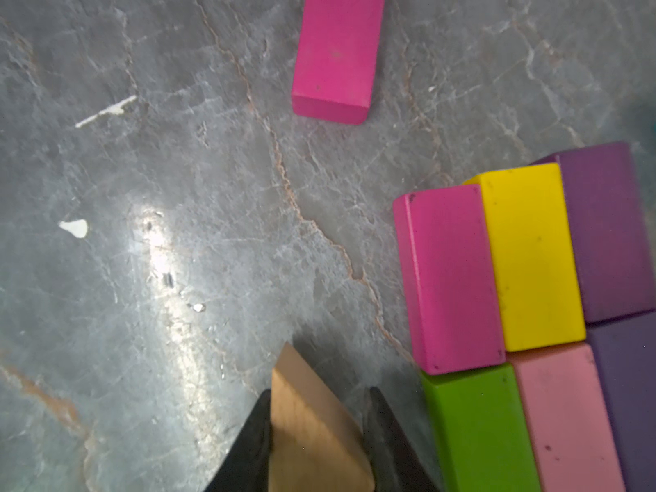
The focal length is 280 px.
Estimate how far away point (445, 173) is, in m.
0.11
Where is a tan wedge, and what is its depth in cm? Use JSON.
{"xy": [312, 430], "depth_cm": 7.6}
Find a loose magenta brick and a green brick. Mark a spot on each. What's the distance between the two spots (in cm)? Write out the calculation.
Loose magenta brick: at (333, 60), depth ≈ 9.9 cm
Green brick: at (478, 426), depth ≈ 9.5 cm
Gap in the image plane ≈ 13.0 cm
Depth gap = 9.9 − 9.5 = 0.4 cm
Distance = √(gap in the image plane² + depth gap²) = √(13.0² + 0.4²) = 13.0 cm
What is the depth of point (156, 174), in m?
0.11
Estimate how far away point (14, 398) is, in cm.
10.4
